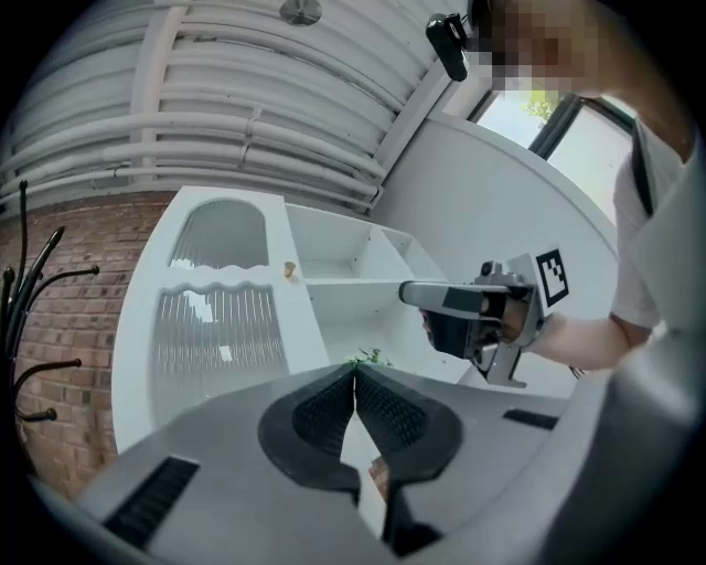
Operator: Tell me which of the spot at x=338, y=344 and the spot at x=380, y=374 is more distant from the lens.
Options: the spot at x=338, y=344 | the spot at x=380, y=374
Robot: the spot at x=338, y=344
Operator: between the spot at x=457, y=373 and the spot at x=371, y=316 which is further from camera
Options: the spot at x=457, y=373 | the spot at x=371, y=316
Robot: the spot at x=371, y=316
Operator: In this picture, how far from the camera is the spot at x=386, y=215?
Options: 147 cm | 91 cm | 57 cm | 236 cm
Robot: 147 cm
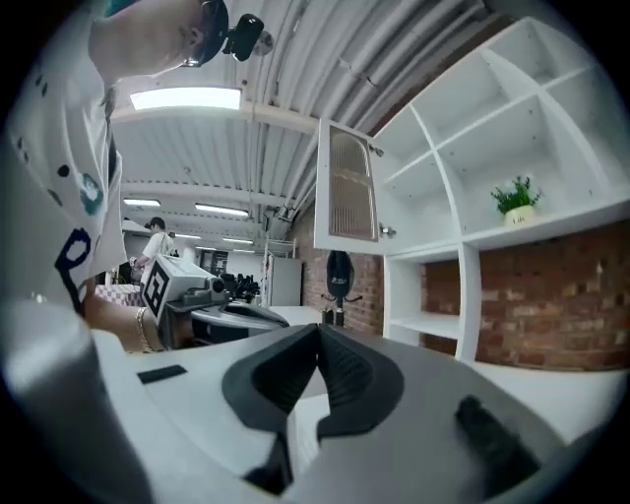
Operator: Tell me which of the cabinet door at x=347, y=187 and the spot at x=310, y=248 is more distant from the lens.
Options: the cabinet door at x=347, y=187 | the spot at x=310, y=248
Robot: the spot at x=310, y=248
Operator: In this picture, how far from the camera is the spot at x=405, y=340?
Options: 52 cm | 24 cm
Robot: 52 cm
